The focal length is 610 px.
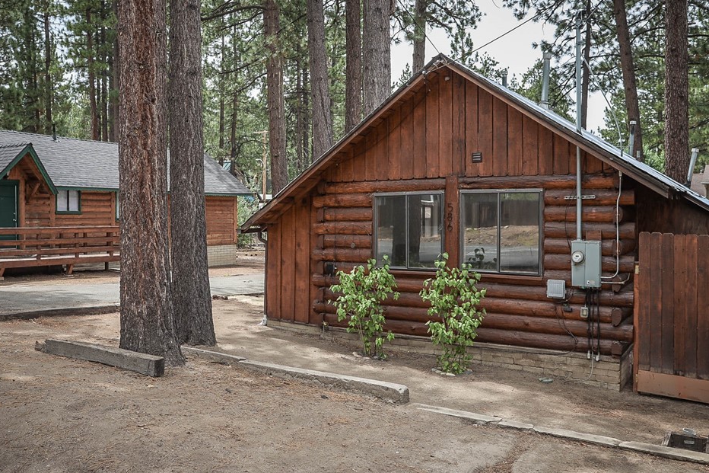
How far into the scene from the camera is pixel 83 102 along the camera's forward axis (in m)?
47.0

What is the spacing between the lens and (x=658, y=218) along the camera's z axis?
10.6 metres

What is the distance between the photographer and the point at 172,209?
10.2 m

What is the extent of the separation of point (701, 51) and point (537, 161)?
12.1 meters

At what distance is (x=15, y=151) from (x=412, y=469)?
20.3 metres

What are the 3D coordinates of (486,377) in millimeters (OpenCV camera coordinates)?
(2041, 2179, 9416)

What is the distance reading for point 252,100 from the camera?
44.6 m

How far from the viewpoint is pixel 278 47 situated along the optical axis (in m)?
18.0

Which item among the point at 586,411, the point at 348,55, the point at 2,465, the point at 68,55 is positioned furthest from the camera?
the point at 68,55

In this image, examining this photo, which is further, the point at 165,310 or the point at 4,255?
the point at 4,255

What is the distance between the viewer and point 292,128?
4456 cm

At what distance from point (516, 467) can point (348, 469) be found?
1.52m

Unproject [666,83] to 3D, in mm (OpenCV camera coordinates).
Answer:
(7537, -3700, 14816)

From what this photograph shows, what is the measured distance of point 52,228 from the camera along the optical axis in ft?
66.4

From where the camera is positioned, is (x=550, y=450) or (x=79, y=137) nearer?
(x=550, y=450)

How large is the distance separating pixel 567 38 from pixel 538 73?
10.0 metres

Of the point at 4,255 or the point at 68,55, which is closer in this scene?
the point at 4,255

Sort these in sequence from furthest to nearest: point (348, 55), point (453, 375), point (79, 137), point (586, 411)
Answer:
point (79, 137) > point (348, 55) > point (453, 375) > point (586, 411)

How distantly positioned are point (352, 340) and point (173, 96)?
5494 mm

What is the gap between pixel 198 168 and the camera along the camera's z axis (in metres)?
10.2

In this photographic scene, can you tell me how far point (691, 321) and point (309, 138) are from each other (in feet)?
163

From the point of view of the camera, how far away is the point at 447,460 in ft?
17.4

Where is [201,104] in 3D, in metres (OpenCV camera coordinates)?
(-2.66, -2.29, 10.51)
